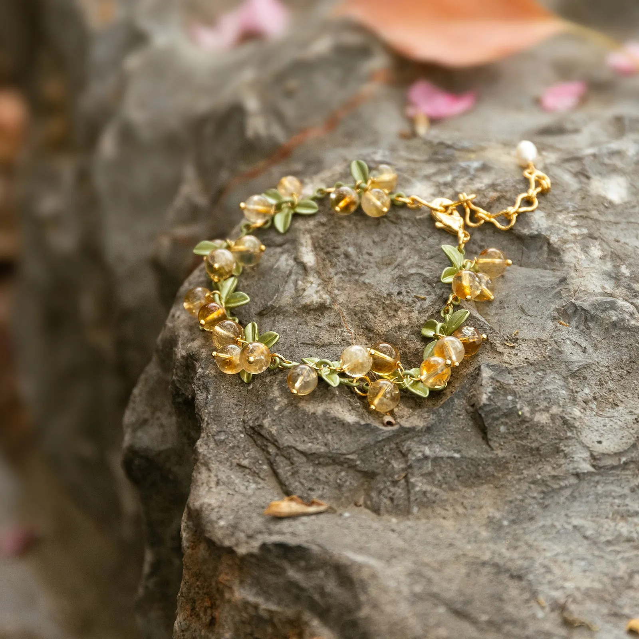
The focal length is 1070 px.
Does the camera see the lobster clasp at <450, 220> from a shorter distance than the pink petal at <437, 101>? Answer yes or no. Yes
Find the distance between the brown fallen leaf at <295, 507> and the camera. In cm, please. 18.7 cm
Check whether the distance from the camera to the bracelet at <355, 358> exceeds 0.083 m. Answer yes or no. Yes
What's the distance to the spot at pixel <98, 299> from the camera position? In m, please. 0.290 m
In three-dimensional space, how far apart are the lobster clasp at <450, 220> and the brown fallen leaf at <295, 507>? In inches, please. 2.6 in
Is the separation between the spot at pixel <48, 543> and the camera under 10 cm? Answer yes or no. No
